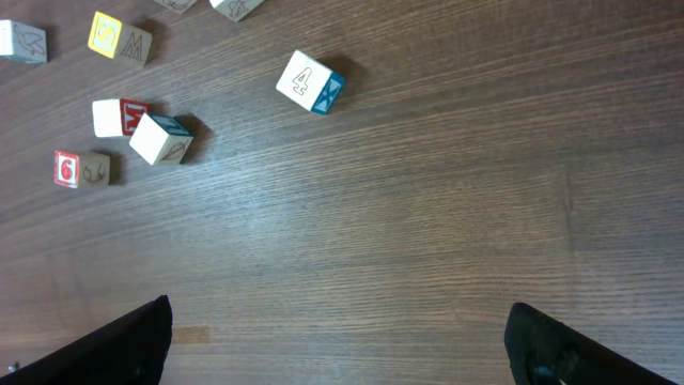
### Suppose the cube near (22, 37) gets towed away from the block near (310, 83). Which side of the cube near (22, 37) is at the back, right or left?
right

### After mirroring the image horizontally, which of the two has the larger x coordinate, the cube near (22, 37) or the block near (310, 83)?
the cube

